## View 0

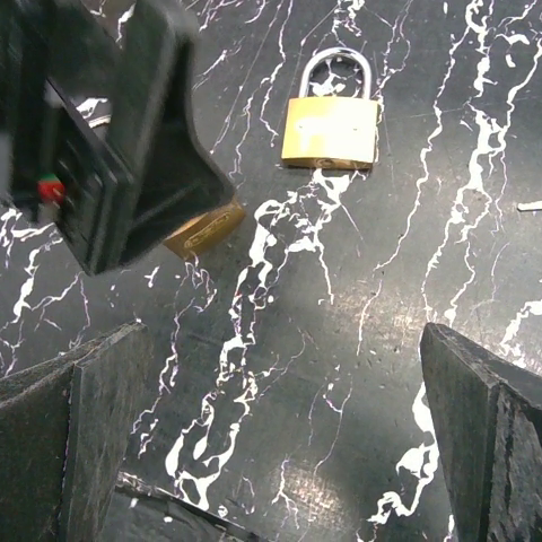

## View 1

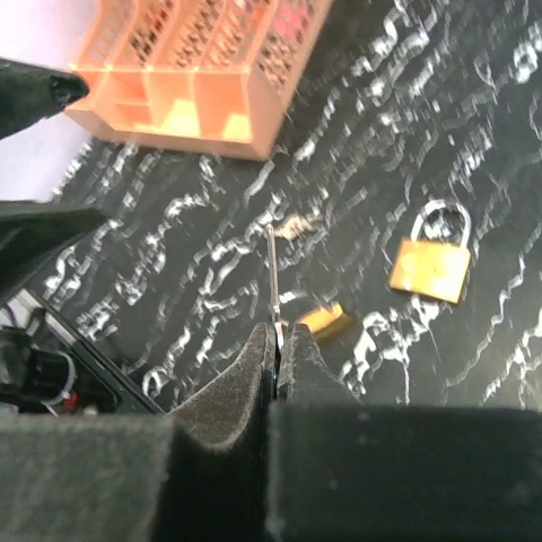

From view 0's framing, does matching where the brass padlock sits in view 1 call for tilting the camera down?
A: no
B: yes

A: no

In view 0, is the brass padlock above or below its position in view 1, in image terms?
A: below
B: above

B: above

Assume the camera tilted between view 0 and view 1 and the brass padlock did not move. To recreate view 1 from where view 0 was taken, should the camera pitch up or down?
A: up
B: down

A: up

